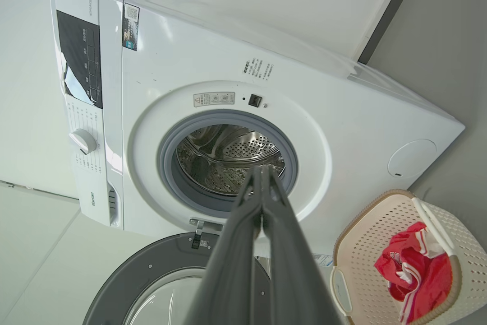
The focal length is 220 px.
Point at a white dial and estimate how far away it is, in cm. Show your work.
Location: (82, 139)
Edges: (75, 130), (91, 151)
Size in the image = √((91 - 75)² + (151 - 130)²) = 26 px
Physical size ≈ 5.3 cm
Depth = focal length × physical size / size in the image = 220 × 5.3 / 26 = 44.8 cm
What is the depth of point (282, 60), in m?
0.382
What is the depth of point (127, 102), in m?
0.430
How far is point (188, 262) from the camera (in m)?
0.584
